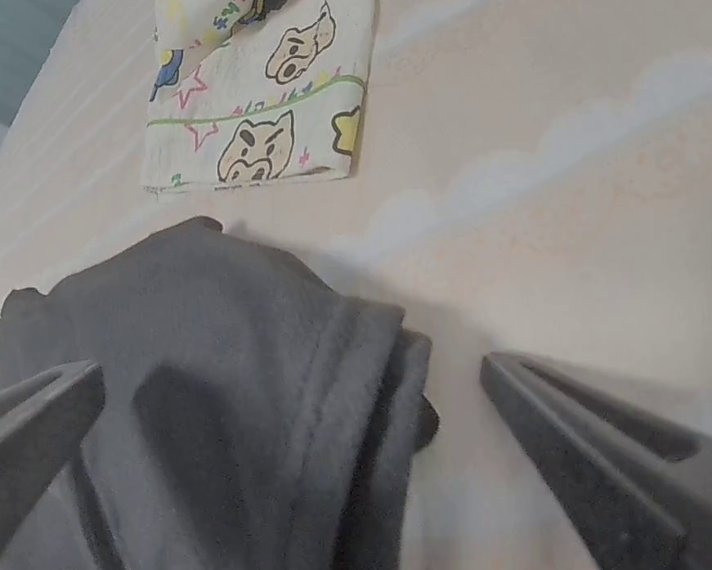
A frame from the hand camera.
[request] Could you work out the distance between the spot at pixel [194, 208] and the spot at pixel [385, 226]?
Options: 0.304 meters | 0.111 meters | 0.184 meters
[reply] 0.111 meters
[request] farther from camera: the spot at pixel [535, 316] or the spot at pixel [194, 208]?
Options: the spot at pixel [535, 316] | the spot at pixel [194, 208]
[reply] the spot at pixel [194, 208]
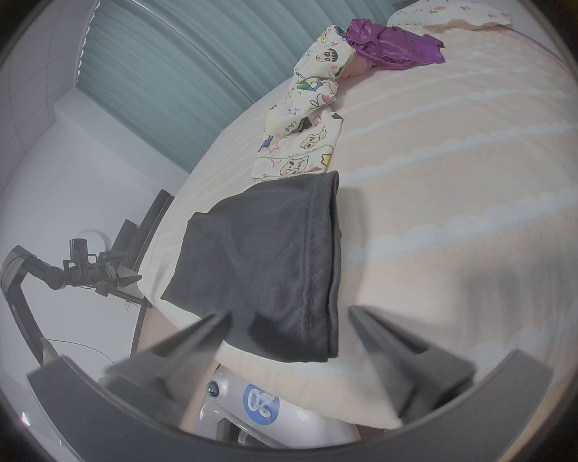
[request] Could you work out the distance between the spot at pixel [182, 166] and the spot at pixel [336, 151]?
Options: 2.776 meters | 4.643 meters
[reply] 2.776 meters
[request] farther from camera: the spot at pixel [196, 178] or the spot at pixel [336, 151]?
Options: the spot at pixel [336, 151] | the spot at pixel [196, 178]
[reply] the spot at pixel [196, 178]
